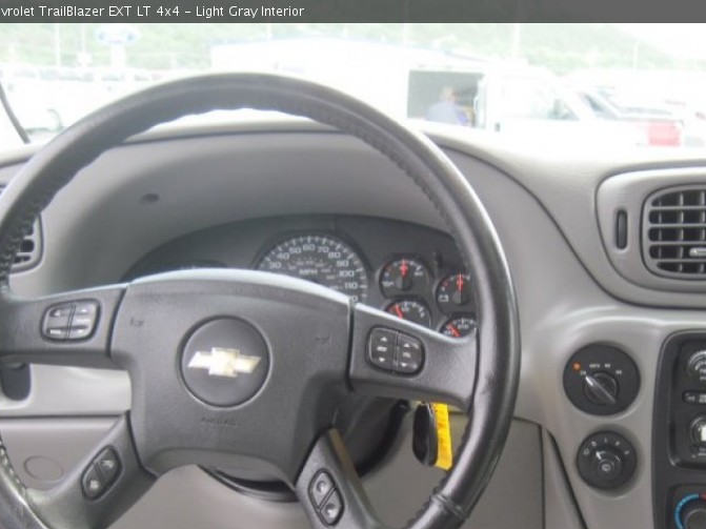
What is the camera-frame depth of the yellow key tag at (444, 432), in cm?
96.0
